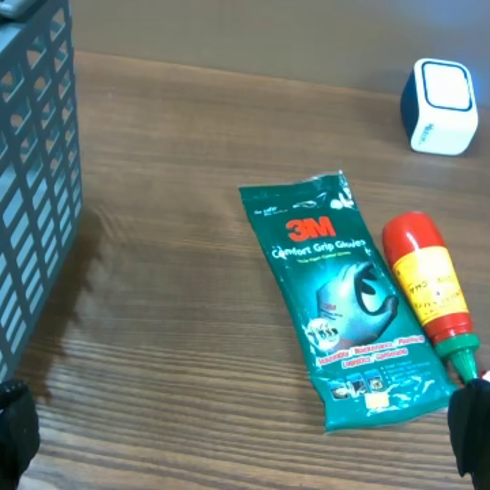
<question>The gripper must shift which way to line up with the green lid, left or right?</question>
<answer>right</answer>
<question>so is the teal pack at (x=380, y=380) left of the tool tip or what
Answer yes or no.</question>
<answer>no</answer>
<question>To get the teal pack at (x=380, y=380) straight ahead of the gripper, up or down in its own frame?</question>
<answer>down</answer>
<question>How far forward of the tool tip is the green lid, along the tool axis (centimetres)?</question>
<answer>25.7</answer>
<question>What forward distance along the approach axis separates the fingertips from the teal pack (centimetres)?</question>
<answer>22.7</answer>
